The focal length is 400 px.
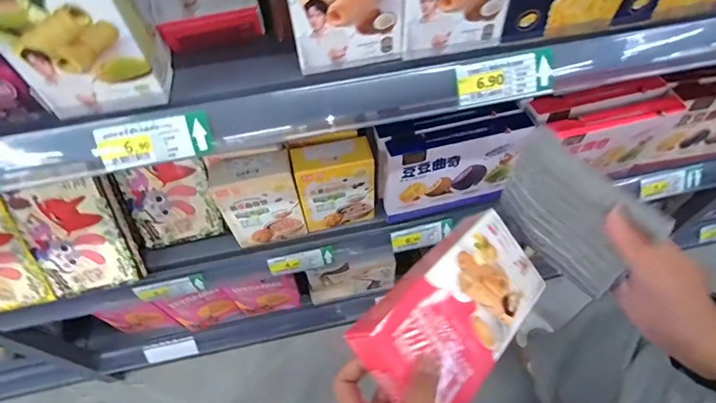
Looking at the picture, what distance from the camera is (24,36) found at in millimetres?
278

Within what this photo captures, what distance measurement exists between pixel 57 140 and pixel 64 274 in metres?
0.260

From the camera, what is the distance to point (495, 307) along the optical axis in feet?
1.122

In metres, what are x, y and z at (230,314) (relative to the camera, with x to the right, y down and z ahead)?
(-0.243, 0.215, 0.763)

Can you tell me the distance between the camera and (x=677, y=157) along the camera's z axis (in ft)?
1.970

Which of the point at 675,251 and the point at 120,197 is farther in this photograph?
the point at 120,197

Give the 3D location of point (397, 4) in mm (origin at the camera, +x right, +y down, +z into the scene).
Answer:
(31, -158, 323)

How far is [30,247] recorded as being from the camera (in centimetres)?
50.0

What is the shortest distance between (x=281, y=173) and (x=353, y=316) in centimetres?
43.0

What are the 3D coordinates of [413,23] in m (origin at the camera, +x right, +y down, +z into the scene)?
(0.046, -0.148, 0.335)

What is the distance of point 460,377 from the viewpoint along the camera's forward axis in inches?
11.88

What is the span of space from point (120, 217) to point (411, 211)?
386 mm

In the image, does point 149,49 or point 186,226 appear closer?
point 149,49

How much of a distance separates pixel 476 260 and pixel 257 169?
0.886 ft

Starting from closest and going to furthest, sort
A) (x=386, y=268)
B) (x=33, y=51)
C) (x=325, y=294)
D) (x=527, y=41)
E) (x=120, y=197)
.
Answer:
(x=33, y=51), (x=527, y=41), (x=120, y=197), (x=386, y=268), (x=325, y=294)

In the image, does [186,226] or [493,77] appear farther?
[186,226]

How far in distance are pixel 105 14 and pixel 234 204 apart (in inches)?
10.10

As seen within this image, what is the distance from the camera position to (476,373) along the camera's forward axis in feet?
1.017

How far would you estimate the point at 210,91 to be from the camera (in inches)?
14.22

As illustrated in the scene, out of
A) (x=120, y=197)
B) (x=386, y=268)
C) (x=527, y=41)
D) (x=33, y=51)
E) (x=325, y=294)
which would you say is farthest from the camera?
(x=325, y=294)

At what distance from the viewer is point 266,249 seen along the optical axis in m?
0.566

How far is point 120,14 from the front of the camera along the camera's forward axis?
280 mm

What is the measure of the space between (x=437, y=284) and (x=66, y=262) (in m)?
0.475
